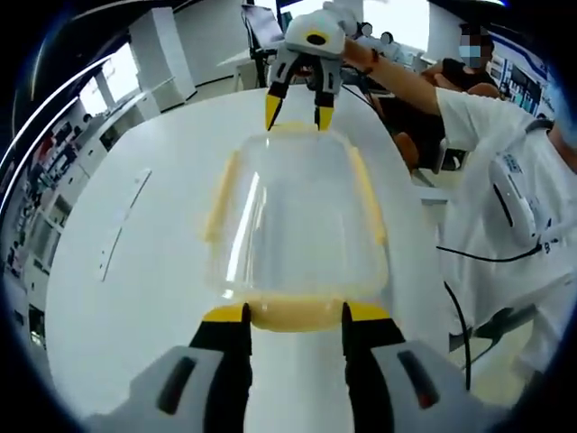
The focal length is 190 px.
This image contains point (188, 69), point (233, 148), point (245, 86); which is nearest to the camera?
point (233, 148)

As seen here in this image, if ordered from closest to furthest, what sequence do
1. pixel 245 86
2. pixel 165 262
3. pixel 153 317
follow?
pixel 153 317, pixel 165 262, pixel 245 86

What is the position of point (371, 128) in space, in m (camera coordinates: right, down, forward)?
(0.178, -0.196, 0.372)

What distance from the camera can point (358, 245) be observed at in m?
0.222

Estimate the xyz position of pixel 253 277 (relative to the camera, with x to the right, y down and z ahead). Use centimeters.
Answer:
(-4.6, 7.2, 21.1)

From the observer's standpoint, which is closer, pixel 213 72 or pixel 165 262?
pixel 165 262

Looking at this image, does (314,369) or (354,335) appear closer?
(354,335)

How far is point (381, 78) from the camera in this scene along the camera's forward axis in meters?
0.272

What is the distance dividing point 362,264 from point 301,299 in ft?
0.408

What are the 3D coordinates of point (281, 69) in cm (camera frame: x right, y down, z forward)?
(-1.5, -19.6, 20.2)

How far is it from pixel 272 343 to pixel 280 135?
259mm

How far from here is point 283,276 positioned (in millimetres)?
209

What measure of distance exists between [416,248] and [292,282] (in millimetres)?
166

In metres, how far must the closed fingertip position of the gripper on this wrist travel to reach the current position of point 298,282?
0.082

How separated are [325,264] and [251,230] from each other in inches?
4.11

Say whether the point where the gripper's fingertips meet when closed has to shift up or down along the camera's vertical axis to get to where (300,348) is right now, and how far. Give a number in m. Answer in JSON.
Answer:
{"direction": "down", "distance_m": 0.088}

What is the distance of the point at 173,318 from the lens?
0.184 meters

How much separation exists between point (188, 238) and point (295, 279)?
0.168 meters

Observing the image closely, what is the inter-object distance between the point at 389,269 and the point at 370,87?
1.783 m

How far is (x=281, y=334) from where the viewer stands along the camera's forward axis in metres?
0.173

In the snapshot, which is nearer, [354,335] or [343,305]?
[354,335]

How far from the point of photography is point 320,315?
0.106 meters

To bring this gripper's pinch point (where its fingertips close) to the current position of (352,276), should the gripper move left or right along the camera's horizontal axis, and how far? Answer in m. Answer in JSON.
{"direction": "right", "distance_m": 0.070}

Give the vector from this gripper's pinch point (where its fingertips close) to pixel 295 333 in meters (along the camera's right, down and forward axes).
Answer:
(0.005, 0.073, 0.048)

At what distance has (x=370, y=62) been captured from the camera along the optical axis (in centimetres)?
24.3

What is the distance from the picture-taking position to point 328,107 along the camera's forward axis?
22.4 centimetres

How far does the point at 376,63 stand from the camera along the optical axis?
0.244 meters
